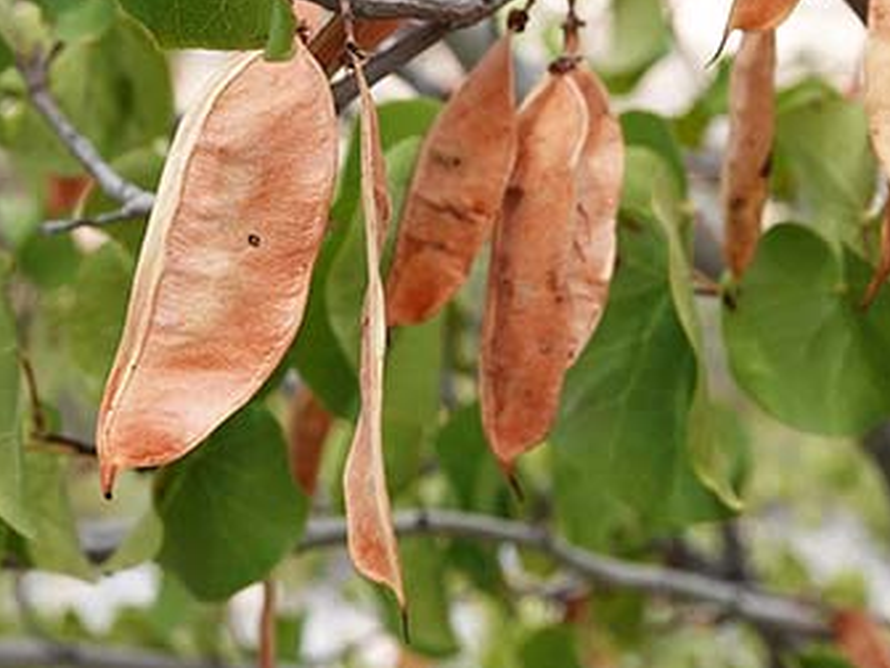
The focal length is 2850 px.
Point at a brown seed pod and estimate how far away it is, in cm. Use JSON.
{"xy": [372, 380], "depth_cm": 35.9}
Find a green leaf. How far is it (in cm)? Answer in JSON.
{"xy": [642, 375], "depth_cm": 49.5}
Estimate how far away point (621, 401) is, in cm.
49.6
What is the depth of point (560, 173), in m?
0.42
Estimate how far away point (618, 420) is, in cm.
49.8
